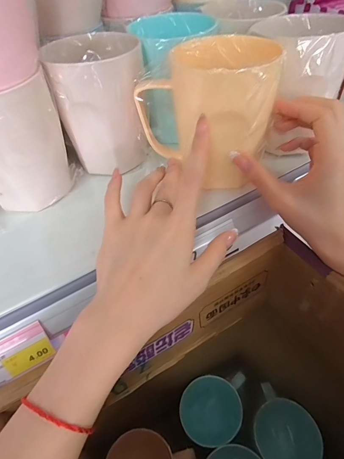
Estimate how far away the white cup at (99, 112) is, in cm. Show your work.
Opposite edges: (93, 32), (93, 174)
Physical size ≈ 14.8 cm
Apparent size = 174 - 32 = 142 px
Focal length ≈ 310 px
Depth = focal length * physical size / apparent size = 310 * 14.8 / 142 = 32.3 cm
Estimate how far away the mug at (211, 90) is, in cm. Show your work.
Opposite edges: (209, 35), (209, 189)
Physical size ≈ 14.8 cm
Apparent size = 189 - 35 = 154 px
Depth = focal length * physical size / apparent size = 310 * 14.8 / 154 = 29.8 cm
